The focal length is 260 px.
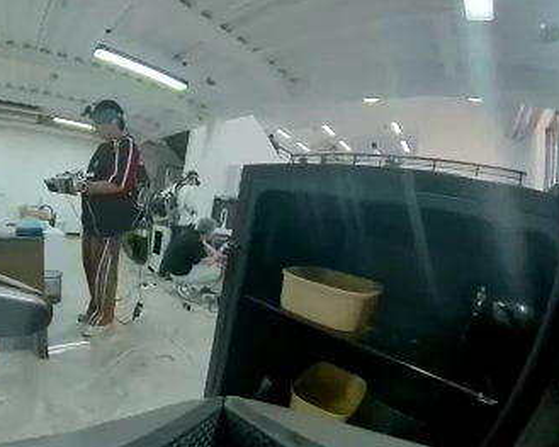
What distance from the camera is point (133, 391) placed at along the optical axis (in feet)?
3.245

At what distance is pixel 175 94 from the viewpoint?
11.134 feet

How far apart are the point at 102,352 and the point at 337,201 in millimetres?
1687

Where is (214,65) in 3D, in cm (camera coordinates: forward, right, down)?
(282.6, -67.5, -187.3)

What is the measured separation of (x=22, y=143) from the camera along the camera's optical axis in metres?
3.264

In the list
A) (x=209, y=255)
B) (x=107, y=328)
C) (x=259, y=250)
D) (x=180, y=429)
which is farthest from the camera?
(x=209, y=255)

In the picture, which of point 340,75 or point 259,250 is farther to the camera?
point 340,75

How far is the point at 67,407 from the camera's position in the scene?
709mm

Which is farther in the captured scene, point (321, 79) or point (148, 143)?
point (148, 143)

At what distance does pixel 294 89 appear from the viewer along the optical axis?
3.186 metres

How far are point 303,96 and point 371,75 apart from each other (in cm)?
89.2

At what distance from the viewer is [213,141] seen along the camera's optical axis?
407.5 centimetres

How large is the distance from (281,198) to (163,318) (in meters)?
2.060

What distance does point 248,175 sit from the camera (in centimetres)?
33.5

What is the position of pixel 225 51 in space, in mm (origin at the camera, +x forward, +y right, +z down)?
(2610, -510, -1886)

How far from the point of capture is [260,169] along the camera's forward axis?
1.053 feet

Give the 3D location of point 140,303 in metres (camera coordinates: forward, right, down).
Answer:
(2.079, -1.295, 0.717)

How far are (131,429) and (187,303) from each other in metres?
2.643

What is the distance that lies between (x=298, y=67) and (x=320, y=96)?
46.0 cm

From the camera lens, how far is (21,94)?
2786mm

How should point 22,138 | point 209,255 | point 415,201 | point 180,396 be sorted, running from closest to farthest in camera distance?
1. point 415,201
2. point 180,396
3. point 209,255
4. point 22,138

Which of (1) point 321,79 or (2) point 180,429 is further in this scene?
(1) point 321,79

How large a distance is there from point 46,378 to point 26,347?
36.2cm
